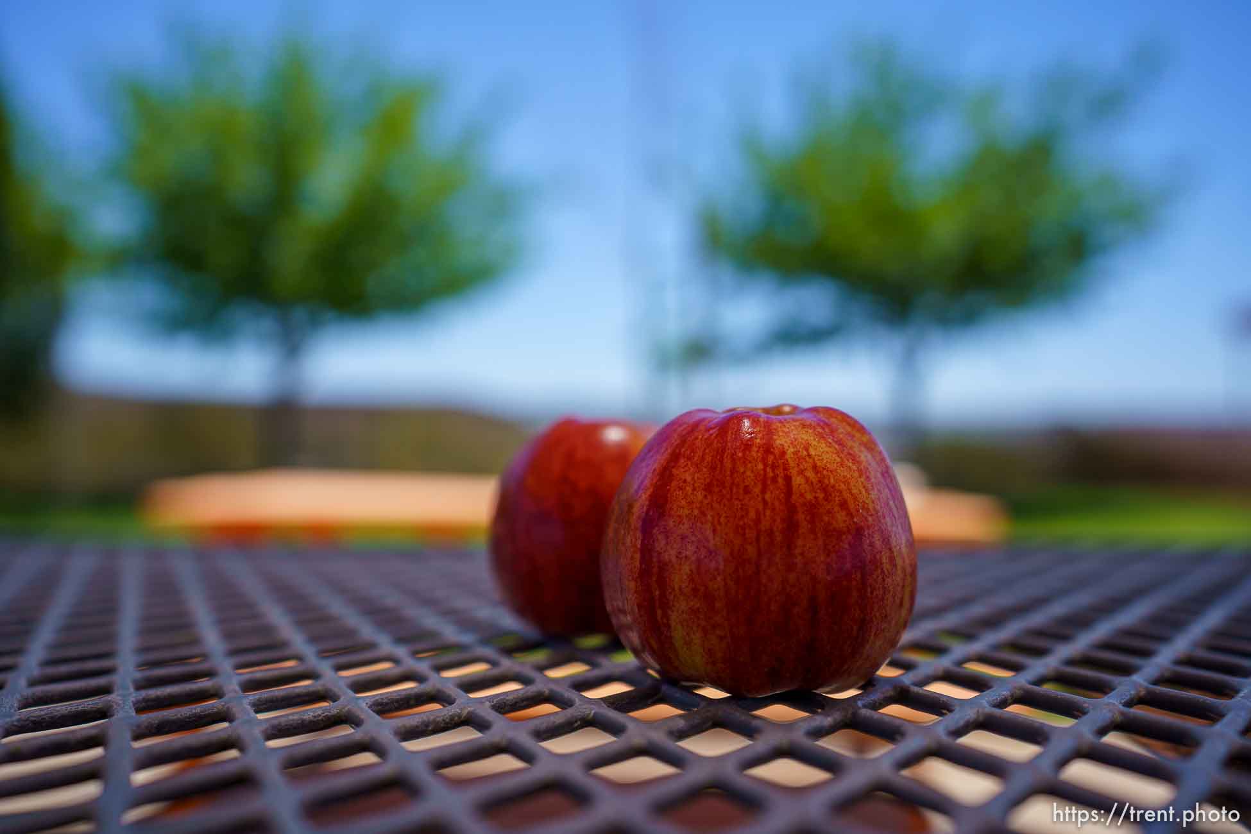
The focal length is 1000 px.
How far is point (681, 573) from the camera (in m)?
0.838
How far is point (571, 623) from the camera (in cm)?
96.7
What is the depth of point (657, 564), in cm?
84.6
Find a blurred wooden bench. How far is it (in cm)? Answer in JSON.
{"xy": [448, 504], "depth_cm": 228.2}
